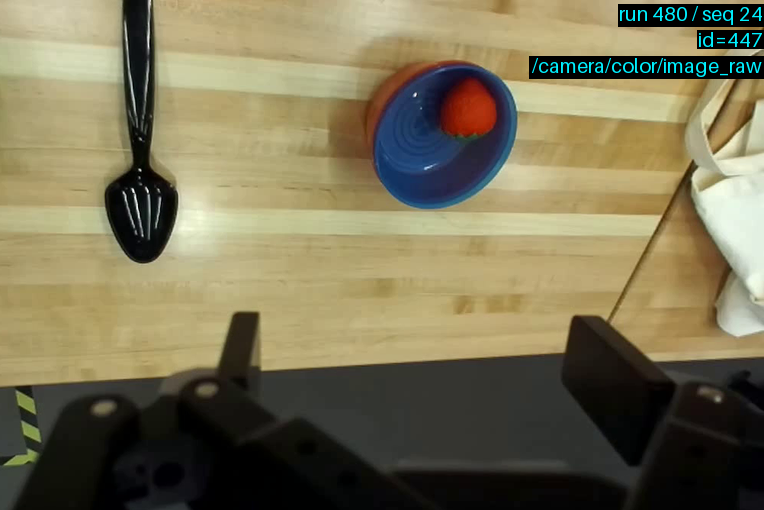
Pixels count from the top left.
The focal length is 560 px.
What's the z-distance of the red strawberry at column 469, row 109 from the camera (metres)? 0.434m
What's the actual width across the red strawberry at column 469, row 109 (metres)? 0.041m
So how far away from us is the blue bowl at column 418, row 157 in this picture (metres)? 0.492m
